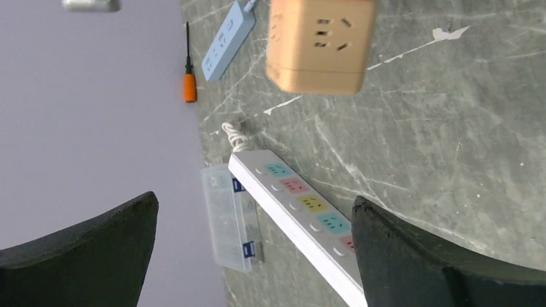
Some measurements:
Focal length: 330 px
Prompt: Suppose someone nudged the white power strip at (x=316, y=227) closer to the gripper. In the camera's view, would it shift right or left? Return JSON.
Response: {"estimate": "left"}

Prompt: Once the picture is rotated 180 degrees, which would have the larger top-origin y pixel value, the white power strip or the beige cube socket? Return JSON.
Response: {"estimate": "the beige cube socket"}

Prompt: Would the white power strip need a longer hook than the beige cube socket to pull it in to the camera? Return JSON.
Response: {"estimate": "yes"}

